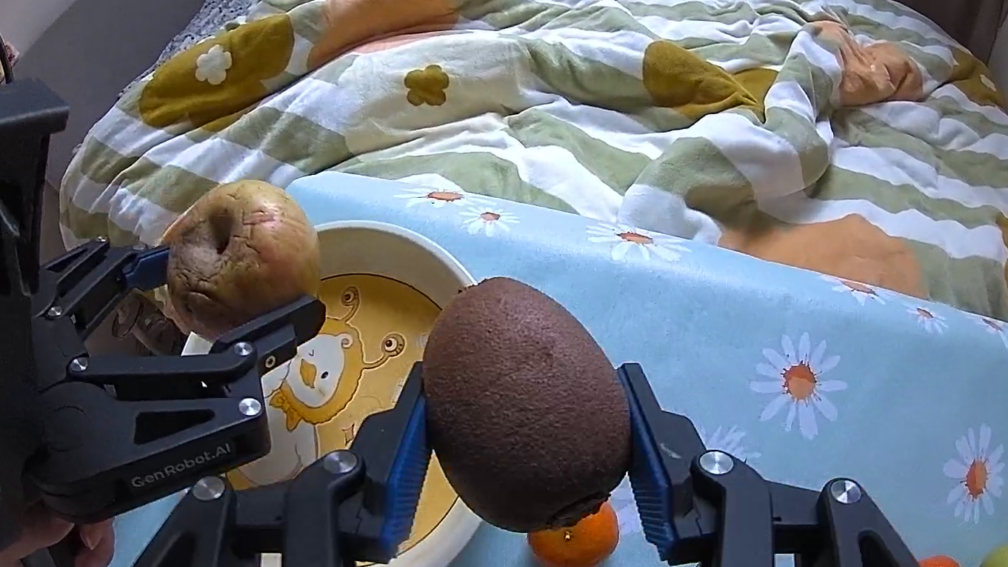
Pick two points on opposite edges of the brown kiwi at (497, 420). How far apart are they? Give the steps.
True size ~ 4.6 cm
Opposite edges: (438, 460), (603, 350)
Size in pixels = sqrt((603 - 438)**2 + (460 - 350)**2) = 198 px
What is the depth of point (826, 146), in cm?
45.2
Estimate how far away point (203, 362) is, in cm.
11.7
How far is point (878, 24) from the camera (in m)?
0.62
